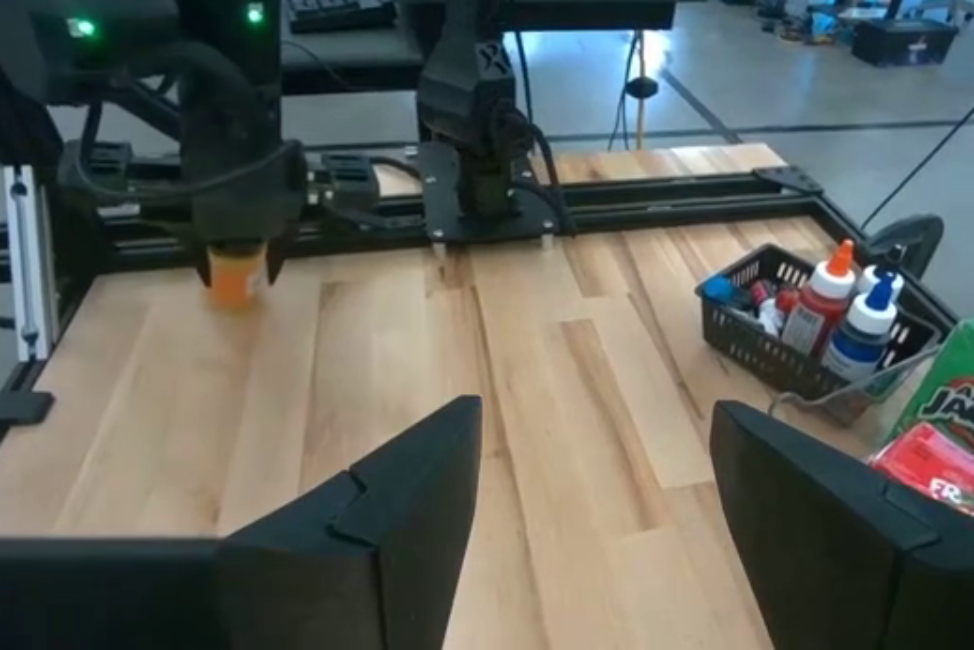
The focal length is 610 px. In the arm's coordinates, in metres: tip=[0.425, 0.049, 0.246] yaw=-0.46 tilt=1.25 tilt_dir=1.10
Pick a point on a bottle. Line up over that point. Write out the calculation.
Bottle: at (817, 310)
Spot straight below the gripper: below the image
Gap right in the image ≈ 0.185 m
Gap up in the image ≈ 0.273 m
Image right, in the arm's axes = (cos(yaw), sin(yaw)) = (cos(-0.46), sin(-0.46)) = (0.896, -0.444)
Image up, in the arm's axes = (-sin(yaw), cos(yaw)) = (0.444, 0.896)
Move = gap right × image right + gap up × image up = 0.185 × (0.896, -0.444) + 0.273 × (0.444, 0.896) = (0.287, 0.162) m
Goal = tip + move = (0.425, 0.049) + (0.287, 0.162) = (0.712, 0.211) m
Distance to move = √(0.287² + 0.162²) = 0.330 m
Lined up before moving (within 0.02 m)? 0.330 ≥ 0.02, so no
